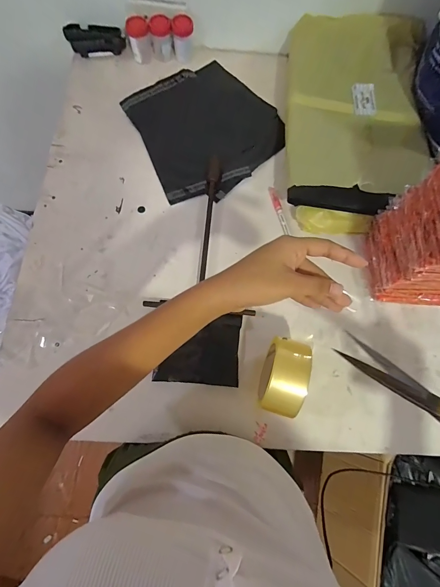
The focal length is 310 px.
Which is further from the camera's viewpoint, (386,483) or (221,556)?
(386,483)

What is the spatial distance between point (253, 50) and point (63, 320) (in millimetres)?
700

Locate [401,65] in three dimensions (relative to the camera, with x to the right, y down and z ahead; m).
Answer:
(0.345, -0.434, 0.589)

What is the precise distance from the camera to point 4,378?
0.471 meters

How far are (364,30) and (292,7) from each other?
15.8 centimetres

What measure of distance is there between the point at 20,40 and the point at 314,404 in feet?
5.102

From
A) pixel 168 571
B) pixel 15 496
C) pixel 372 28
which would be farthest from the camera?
pixel 372 28

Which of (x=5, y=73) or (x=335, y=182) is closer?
(x=335, y=182)

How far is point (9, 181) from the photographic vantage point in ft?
4.589

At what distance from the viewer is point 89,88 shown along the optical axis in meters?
0.629

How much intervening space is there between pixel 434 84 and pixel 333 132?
0.168 meters

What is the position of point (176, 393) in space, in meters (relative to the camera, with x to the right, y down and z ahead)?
(-0.066, 0.154, 0.476)

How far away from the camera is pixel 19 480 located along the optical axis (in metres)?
0.238

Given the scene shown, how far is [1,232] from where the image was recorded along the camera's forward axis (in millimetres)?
1343

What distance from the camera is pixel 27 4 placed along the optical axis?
1.109 meters

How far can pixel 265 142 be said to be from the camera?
617mm

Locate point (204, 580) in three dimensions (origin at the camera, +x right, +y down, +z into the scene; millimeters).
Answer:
(-9, 161, 174)

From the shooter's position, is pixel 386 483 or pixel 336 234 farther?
pixel 386 483

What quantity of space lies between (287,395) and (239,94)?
650mm

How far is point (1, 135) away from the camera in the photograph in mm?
1283

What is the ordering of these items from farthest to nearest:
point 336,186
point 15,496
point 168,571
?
point 336,186
point 15,496
point 168,571

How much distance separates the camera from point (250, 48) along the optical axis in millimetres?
689

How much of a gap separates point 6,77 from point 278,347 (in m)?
1.470
